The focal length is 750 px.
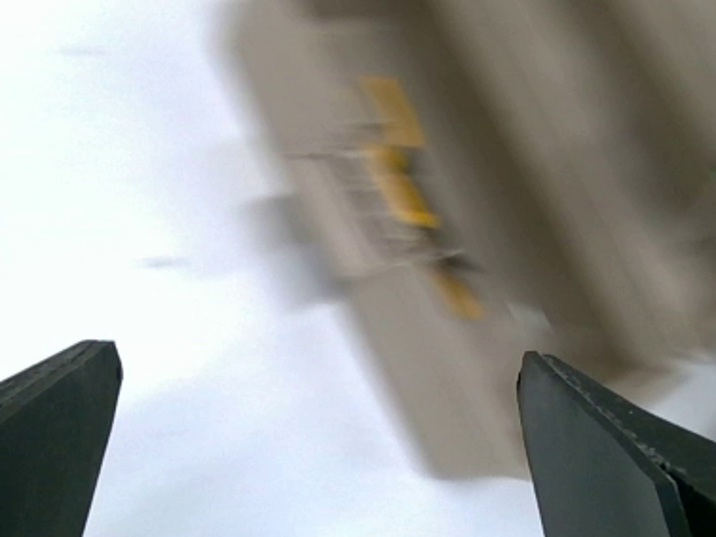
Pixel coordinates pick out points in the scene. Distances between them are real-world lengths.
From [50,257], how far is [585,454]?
415mm

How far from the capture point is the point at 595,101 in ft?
2.061

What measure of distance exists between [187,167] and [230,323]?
11.9 centimetres

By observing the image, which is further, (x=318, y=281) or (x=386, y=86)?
(x=386, y=86)

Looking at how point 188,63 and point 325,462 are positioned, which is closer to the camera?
point 325,462

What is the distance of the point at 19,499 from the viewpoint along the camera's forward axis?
10.5cm

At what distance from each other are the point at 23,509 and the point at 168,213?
42.2cm

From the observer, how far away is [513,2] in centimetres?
55.4

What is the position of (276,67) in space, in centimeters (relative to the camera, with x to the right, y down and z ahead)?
(-6.0, -14.6, 54.3)

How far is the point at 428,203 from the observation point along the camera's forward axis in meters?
0.649

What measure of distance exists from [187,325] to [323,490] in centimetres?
14.4

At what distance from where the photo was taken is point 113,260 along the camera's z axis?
479mm

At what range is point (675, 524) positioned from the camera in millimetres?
80

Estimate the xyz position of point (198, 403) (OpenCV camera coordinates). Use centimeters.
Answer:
(-10.2, 8.6, 47.5)

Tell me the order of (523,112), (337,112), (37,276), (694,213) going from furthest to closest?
1. (694,213)
2. (523,112)
3. (337,112)
4. (37,276)

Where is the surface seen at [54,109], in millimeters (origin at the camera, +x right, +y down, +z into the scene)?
(-204, -107, 495)

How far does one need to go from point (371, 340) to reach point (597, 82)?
0.292 meters

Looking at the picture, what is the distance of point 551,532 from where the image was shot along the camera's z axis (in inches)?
4.97

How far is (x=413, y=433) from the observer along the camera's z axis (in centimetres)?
55.2

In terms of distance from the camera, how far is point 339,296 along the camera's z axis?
1.864ft

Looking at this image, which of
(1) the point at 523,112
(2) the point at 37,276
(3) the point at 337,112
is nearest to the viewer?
(2) the point at 37,276

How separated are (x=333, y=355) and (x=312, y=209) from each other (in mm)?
131

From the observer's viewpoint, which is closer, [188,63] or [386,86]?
[188,63]
